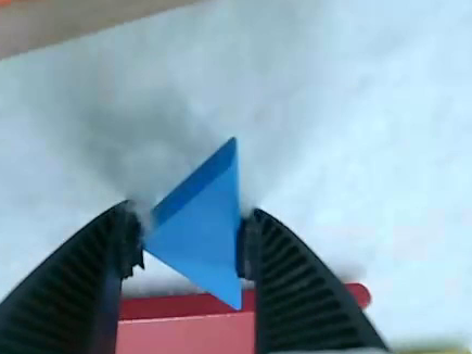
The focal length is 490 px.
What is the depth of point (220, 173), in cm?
11.4
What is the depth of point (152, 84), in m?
0.114
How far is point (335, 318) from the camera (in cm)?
8.8
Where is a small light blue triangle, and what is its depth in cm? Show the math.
Position in the image: (201, 222)
Edges: (143, 226), (241, 224)
Size in the image = sqrt((241 - 143)^2 + (226 - 224)^2) = 98 px
True size: about 2.5 cm
Distance = focal length * true size / size in the image = 490 * 2.5 / 98 = 12.5 cm
